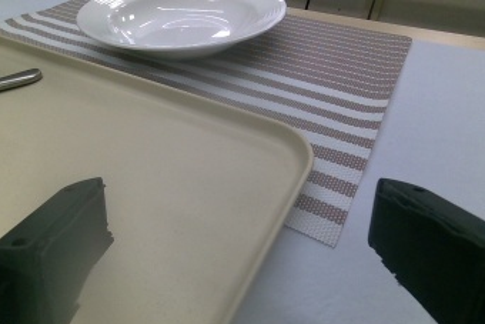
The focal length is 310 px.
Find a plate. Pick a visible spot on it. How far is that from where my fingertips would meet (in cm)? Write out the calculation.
Where the fingertips would meet: at (233, 189), depth: about 11.2 cm
Plate: at (180, 22), depth: about 35.8 cm
Forward = object depth - fingertip depth = 35.8 - 11.2 = 24.6 cm
Right of the fingertips: about -4.2 cm
Down from the fingertips: about -17.9 cm
Total distance = sqrt(forward^2 + right^2 + down^2) = sqrt(24.6^2 + (-4.2)^2 + (-17.9)^2) = 30.7 cm
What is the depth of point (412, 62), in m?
0.288
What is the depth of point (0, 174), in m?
0.194
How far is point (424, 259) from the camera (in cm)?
7.7
